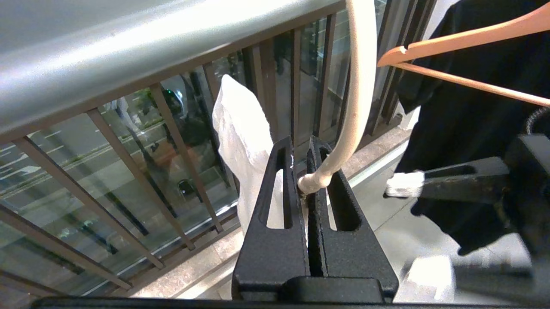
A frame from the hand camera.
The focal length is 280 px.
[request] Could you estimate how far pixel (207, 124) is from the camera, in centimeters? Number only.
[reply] 82.4
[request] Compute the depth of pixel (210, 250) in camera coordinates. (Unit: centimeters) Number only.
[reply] 111.6
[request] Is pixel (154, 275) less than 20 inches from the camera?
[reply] No
